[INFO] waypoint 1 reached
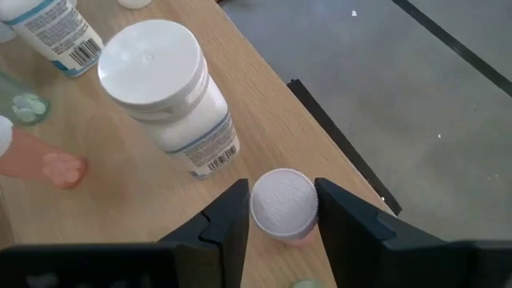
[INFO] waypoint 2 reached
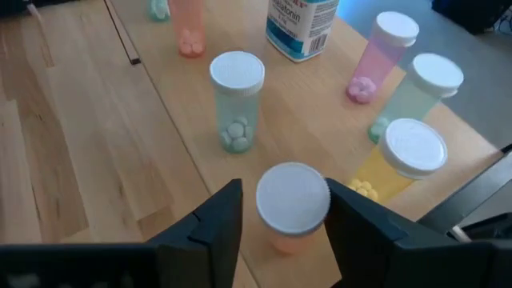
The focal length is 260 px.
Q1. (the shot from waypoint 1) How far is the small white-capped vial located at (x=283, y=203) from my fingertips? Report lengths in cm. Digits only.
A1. 1.6

